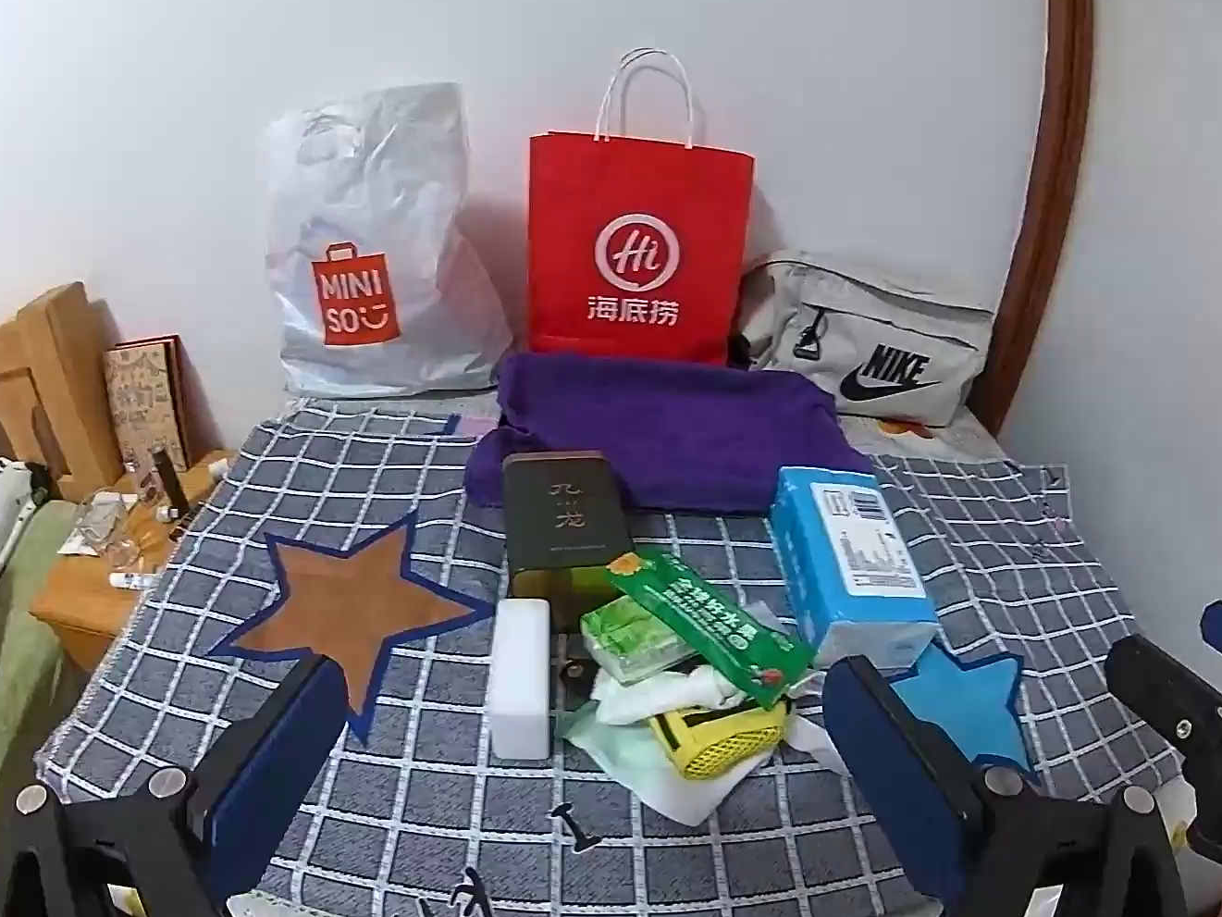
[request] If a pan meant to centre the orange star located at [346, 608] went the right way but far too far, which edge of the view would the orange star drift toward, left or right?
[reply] right
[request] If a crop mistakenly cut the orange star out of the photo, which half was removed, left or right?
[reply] left
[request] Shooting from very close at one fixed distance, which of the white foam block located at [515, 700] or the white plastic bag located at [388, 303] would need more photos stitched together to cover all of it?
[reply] the white plastic bag
